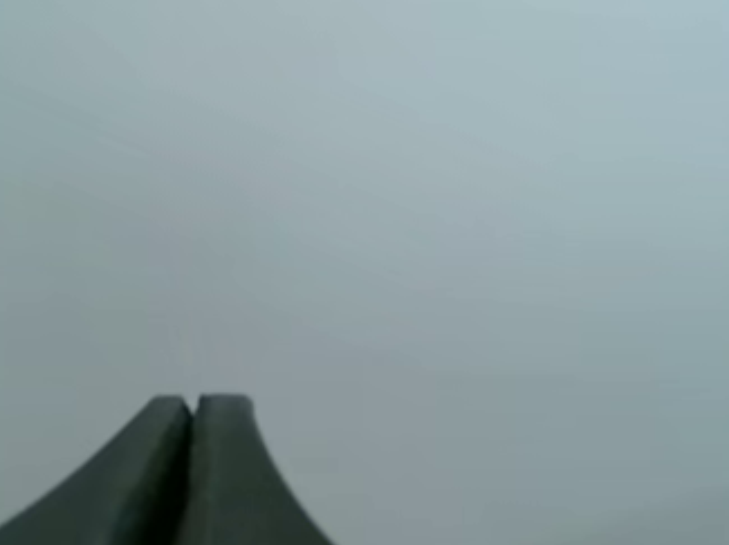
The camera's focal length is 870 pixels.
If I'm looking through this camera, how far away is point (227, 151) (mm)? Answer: Point (227, 151) sits about 443mm away.
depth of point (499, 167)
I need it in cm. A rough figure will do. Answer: Its depth is about 44cm.
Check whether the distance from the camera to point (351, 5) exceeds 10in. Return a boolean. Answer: true
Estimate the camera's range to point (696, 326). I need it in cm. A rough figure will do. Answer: 45cm or so.
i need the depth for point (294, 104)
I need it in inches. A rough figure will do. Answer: Somewhere near 17in.
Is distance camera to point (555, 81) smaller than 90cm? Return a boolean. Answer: true
